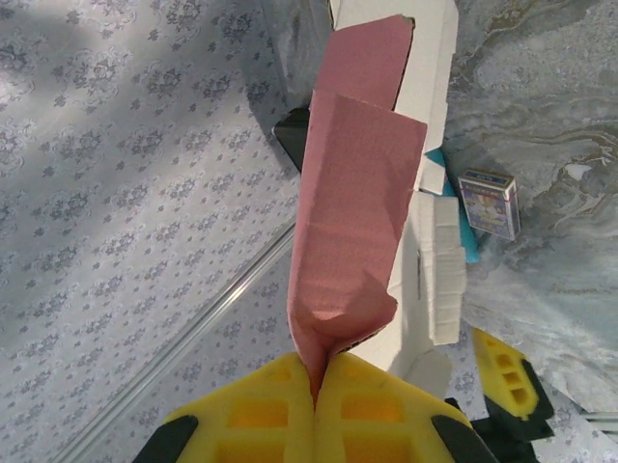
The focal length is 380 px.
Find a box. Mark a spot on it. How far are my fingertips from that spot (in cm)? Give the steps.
Where the fingertips would meet: at (314, 374), depth ≈ 9.3 cm
Box: at (488, 192), depth ≈ 42.6 cm
Forward = object depth - fingertip depth = 42.6 - 9.3 = 33.3 cm
Right of the fingertips ≈ 20.1 cm
Down from the fingertips ≈ -8.0 cm
Straight-line distance = sqrt(forward^2 + right^2 + down^2) = sqrt(33.3^2 + 20.1^2 + (-8.0)^2) = 39.7 cm
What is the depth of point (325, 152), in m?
0.08
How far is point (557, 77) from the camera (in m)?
0.30
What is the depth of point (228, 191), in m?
0.72
